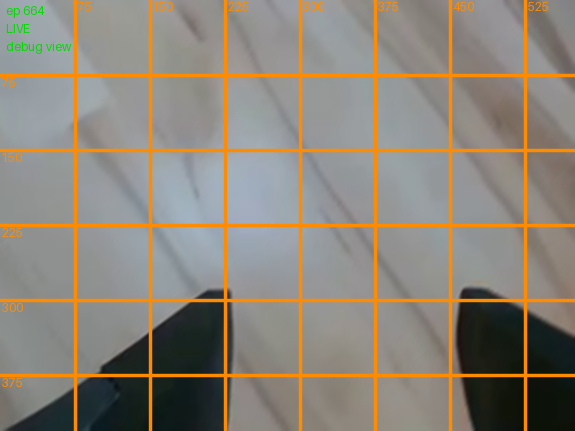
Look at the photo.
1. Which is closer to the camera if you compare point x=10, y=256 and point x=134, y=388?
point x=134, y=388
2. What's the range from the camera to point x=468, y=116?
~288 mm
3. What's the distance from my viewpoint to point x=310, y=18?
~285 mm
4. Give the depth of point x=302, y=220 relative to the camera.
~266 mm
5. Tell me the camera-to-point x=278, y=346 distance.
~254 mm
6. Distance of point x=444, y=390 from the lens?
~261 mm
